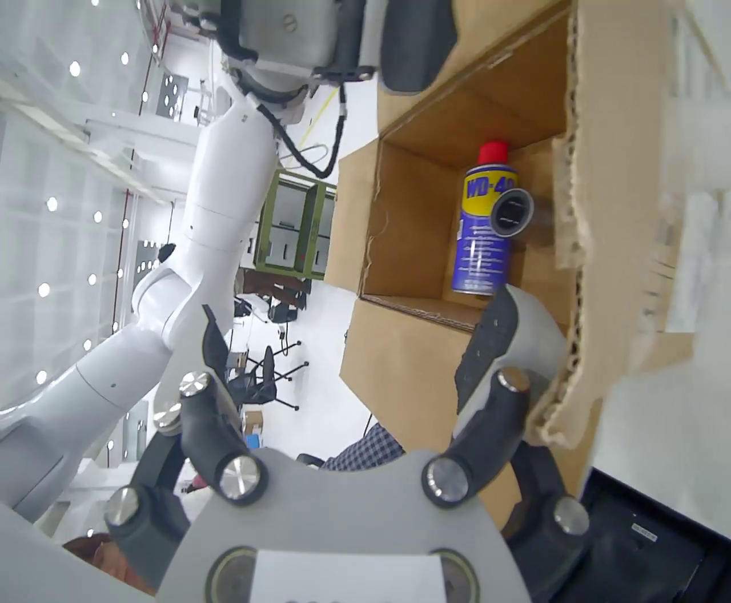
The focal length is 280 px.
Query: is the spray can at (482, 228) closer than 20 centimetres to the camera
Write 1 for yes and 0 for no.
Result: 0
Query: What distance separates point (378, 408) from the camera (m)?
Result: Estimated at 0.302 metres.
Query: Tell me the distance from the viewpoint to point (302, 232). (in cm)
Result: Close to 213.6 centimetres.
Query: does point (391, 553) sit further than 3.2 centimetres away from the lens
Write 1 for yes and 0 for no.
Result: 1
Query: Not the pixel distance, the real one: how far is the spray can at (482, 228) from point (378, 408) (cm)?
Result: roughly 24.6 centimetres
